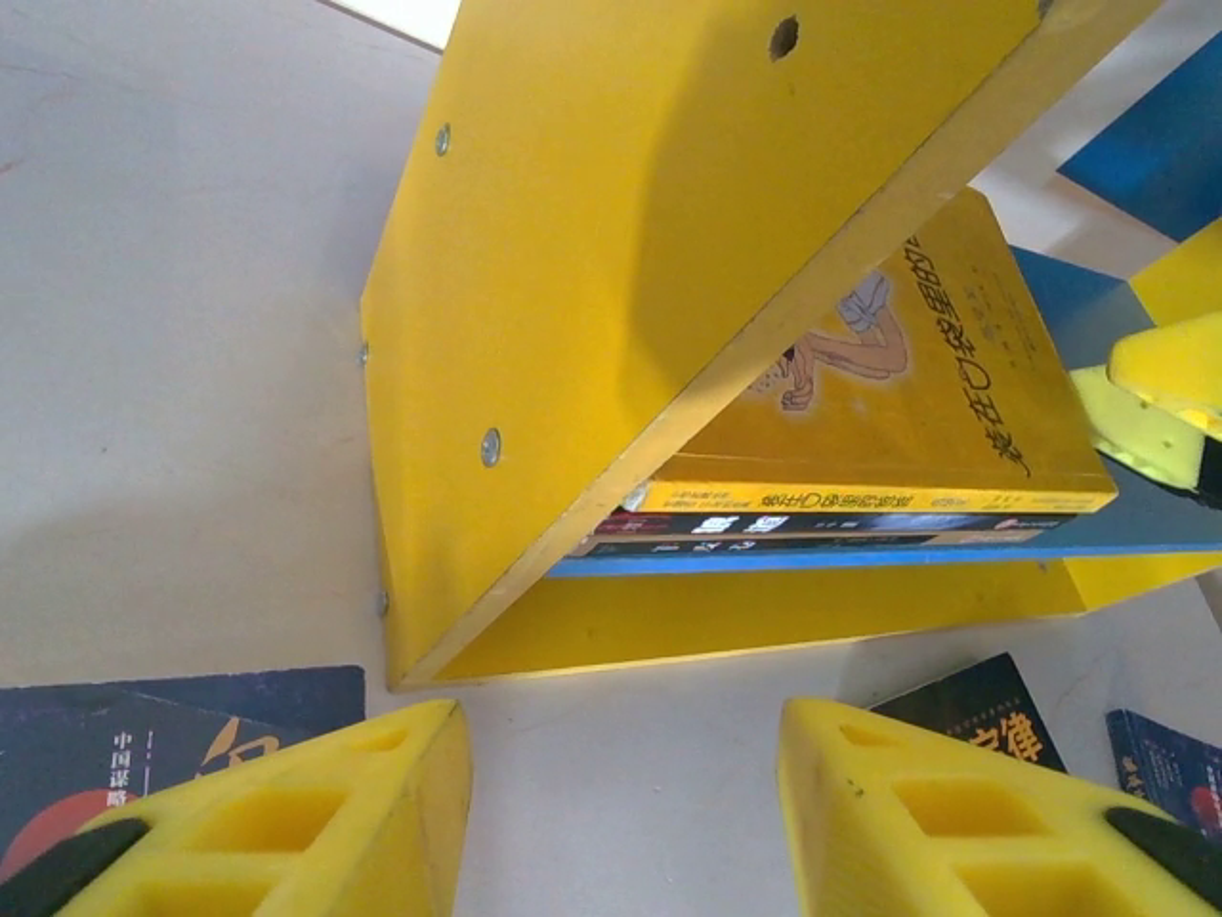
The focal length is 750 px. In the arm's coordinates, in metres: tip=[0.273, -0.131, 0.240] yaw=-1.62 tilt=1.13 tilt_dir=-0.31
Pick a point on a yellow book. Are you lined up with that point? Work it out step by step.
Yellow book: at (927, 400)
Going straight down, the gripper lands at: (307, 891)
Offset right in the image: about 0.133 m
Offset up in the image: about 0.132 m
Image right, in the arm's axes = (cos(yaw), sin(yaw)) = (cos(-1.62), sin(-1.62)) = (-0.049, -0.999)
Image up, in the arm's axes = (-sin(yaw), cos(yaw)) = (0.999, -0.049)
Move = offset right * image right + offset up * image up = 0.133 * (-0.049, -0.999) + 0.132 * (0.999, -0.049) = (0.125, -0.139) m
New position = tip + move = (0.273, -0.131) + (0.125, -0.139) = (0.398, -0.270) m
Length of the move = sqrt(0.125^2 + (-0.139)^2) = 0.187 m
Lined up (within 0.02 m)? 0.187 >= 0.02, so no
